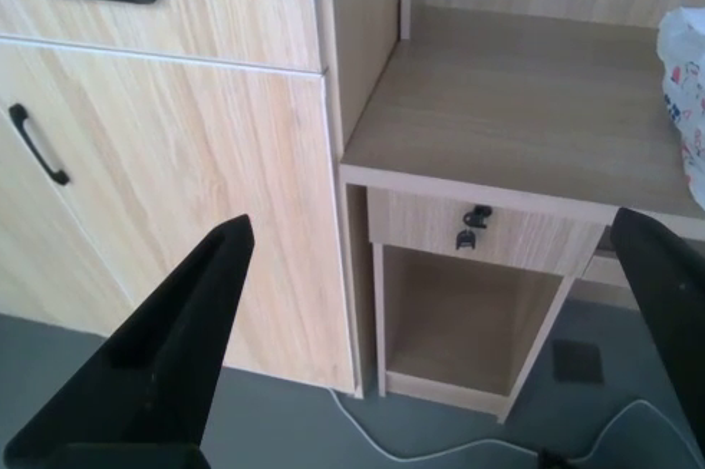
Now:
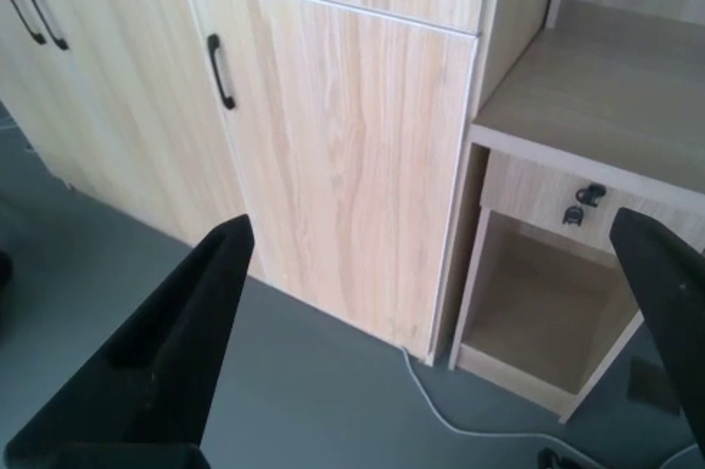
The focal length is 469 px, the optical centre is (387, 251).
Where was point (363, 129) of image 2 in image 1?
[224, 185]
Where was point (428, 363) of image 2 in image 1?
[358, 396]
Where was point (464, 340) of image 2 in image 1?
[389, 368]
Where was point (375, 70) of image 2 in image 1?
[219, 122]
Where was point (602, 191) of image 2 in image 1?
[488, 211]
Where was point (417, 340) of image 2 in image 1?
[340, 378]
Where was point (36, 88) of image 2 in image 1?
out of view
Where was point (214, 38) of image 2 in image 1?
[18, 108]
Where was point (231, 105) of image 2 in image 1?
[64, 179]
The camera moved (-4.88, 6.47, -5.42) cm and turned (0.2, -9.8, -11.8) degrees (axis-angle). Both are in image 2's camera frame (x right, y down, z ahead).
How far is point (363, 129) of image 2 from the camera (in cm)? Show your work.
Same point in image 1: (224, 185)
Lens distortion: small
Corrected for the turn = (224, 185) rotated by (-0.2, 9.8, 11.8) degrees = (325, 167)
Shift in x = 325 - 363 = -38 px
Pixels from centre = 325 - 387 = -62 px
Depth = (focal length · move right - pixels from centre · move ahead) / shift = (469 · (-4.88) - (-62) · (-5.42)) / (-38) = (-2288.72 - 336.04) / (-38) = -2624.76 / (-38) = 69.1 cm
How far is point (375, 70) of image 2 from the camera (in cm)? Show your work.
Same point in image 1: (219, 122)
Lens distortion: small
Corrected for the turn = (219, 122) rotated by (-0.2, 9.8, 11.8) degrees = (333, 107)
Shift in x = 333 - 375 = -42 px
Pixels from centre = 333 - 387 = -54 px
Depth = (focal length · move right - pixels from centre · move ahead) / shift = (469 · (-4.88) - (-54) · (-5.42)) / (-42) = (-2288.72 - 292.68) / (-42) = -2581.4 / (-42) = 61.5 cm
